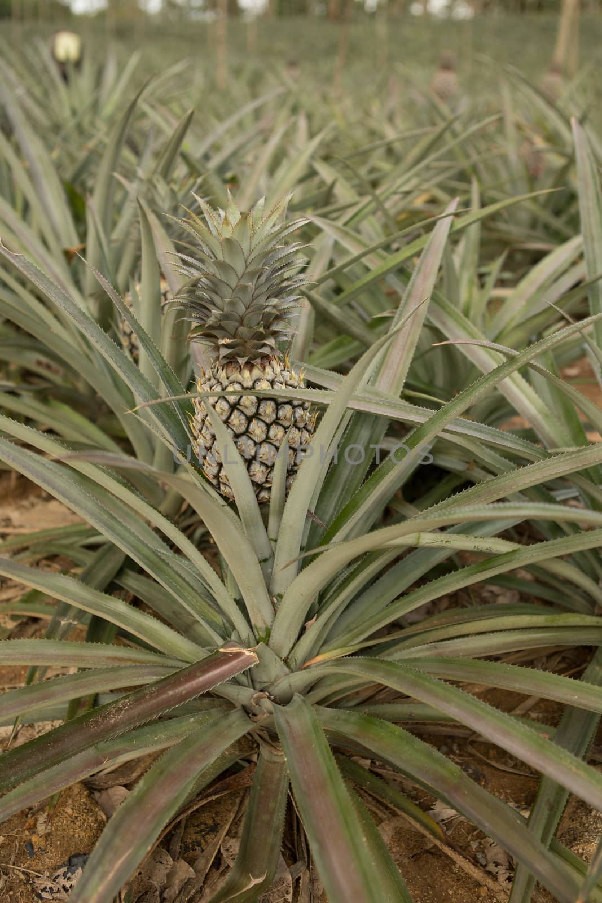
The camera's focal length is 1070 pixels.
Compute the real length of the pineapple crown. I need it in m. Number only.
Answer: 0.158
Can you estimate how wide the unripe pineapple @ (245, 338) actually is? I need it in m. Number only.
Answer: 0.092
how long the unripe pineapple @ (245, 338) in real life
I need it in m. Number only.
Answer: 0.275
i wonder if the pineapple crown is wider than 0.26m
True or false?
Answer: false
